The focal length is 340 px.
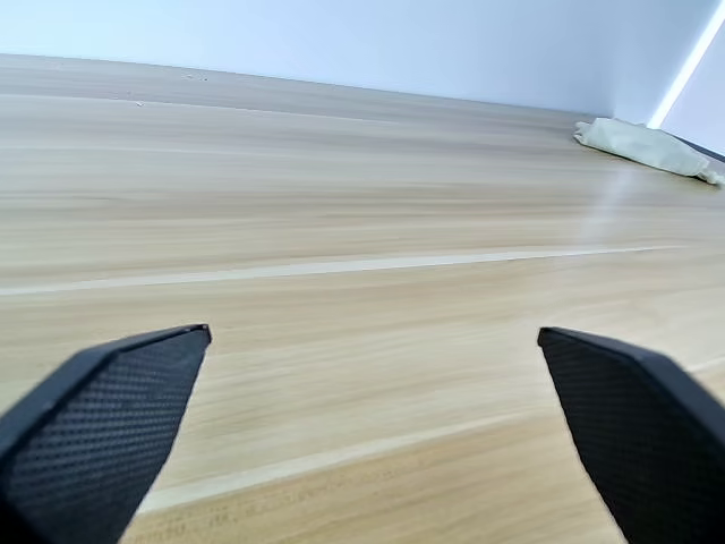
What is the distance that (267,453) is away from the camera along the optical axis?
0.457 feet

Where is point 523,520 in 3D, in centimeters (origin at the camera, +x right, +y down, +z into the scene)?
(6.2, 8.9, 13.6)

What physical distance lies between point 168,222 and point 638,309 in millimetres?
348

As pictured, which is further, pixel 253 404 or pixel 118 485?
pixel 253 404

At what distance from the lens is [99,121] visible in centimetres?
34.3

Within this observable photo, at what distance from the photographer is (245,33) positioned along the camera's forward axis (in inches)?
19.86

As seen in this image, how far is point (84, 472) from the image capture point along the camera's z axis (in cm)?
5.3

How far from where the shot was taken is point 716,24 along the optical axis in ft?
2.082

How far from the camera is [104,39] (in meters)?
0.471

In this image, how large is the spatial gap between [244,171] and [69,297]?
0.608 ft

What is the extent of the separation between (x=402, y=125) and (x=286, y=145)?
0.209m

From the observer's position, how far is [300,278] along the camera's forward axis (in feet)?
0.727

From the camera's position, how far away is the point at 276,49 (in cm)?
53.2

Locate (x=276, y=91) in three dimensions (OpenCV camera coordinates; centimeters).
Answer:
(-13.7, -31.1, 52.5)

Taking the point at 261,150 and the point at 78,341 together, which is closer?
the point at 78,341

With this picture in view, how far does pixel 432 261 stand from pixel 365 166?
0.566 ft

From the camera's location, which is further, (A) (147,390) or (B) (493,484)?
(B) (493,484)
